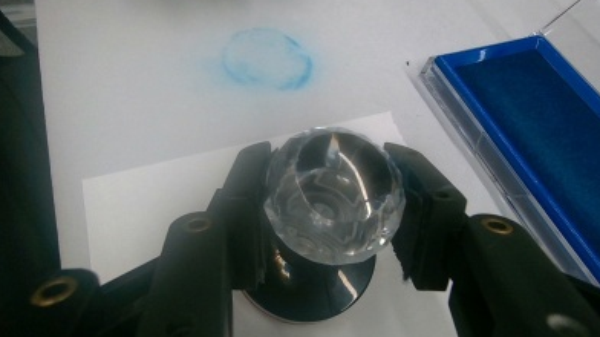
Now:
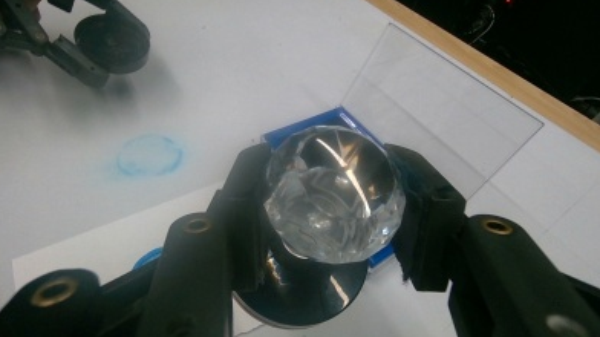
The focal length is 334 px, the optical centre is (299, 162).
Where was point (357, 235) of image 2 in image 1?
moved
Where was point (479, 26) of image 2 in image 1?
out of view
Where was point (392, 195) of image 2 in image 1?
on the gripper
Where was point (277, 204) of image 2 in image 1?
moved
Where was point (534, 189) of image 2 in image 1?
out of view
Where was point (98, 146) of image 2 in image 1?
[198, 33]
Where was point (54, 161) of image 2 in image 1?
[139, 45]
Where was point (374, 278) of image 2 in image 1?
hidden
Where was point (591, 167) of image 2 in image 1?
out of view
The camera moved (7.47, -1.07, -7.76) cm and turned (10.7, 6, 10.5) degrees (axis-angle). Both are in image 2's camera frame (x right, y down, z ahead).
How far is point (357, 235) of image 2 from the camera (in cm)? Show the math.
In image 1: it moved, so can't triangulate
Depth by eye ≈ 8.1 cm
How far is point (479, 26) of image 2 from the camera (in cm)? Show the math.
In image 1: out of view, so can't triangulate
Depth by eye ≈ 171.8 cm
